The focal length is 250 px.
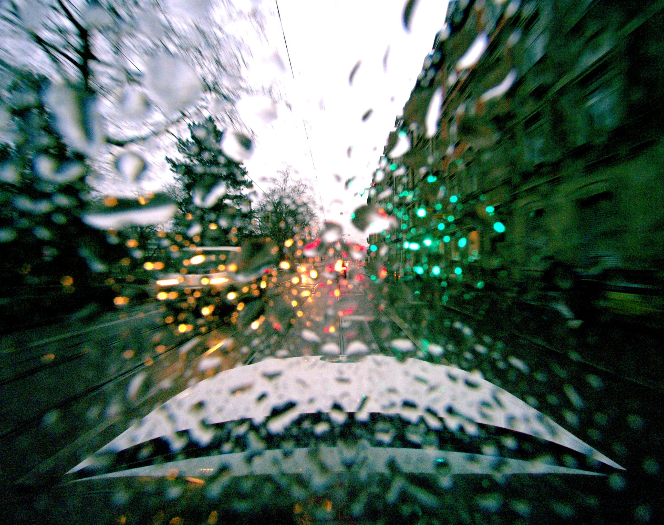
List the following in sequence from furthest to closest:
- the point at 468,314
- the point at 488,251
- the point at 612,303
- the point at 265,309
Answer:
the point at 488,251 → the point at 265,309 → the point at 468,314 → the point at 612,303

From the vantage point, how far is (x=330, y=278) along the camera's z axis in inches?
939

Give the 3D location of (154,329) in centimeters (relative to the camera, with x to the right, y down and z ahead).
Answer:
(-514, 192, 702)

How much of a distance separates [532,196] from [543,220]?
0.90 metres

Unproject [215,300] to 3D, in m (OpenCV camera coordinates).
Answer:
(-3.69, 1.20, 7.58)

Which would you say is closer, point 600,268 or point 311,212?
point 600,268

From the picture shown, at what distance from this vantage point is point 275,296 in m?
11.4

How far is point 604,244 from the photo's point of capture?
639 centimetres

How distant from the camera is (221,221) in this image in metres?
36.0

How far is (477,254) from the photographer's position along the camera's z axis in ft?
38.6

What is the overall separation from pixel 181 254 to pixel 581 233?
11719 mm

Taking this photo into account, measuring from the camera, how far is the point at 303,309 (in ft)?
27.2

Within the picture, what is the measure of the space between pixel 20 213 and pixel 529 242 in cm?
3647

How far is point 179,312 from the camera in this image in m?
7.31

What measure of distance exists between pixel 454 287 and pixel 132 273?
2007cm

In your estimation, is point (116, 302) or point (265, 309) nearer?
point (265, 309)

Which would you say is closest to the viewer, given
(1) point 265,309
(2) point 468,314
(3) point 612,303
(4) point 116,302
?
(3) point 612,303

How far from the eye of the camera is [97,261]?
27.9 ft

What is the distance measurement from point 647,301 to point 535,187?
5005 mm

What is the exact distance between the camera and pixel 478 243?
11836 millimetres

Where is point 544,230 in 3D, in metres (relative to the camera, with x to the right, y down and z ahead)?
(6.90, -1.02, 8.26)

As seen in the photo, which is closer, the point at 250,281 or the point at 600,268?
the point at 600,268

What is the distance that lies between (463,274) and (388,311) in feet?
24.4
